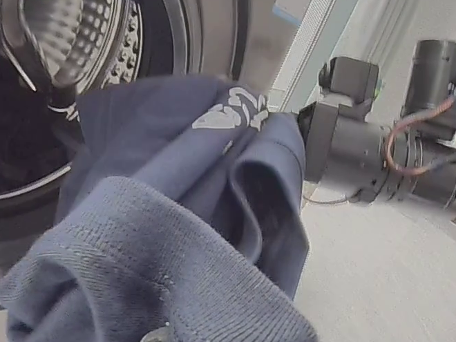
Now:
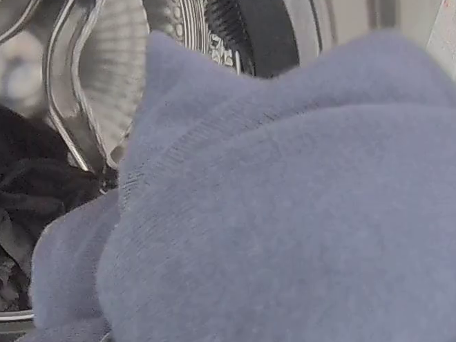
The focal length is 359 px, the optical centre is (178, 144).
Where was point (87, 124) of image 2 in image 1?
[32, 51]
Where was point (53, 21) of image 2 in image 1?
out of view
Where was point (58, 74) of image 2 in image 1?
[7, 12]
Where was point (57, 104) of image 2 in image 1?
[8, 37]
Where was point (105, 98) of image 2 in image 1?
[47, 26]
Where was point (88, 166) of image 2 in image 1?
[36, 86]
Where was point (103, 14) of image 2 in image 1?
out of view
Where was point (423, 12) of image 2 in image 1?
out of view
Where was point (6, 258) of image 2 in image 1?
out of view
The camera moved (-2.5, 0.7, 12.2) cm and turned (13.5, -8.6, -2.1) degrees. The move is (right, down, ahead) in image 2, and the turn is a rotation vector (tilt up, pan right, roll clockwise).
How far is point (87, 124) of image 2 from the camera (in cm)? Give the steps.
In image 1: (32, 51)
Lens distortion: too large to triangulate
Depth by eye ≈ 43.5 cm
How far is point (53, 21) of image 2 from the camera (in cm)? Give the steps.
In image 1: out of view, so can't triangulate
Depth by eye ≈ 36.8 cm
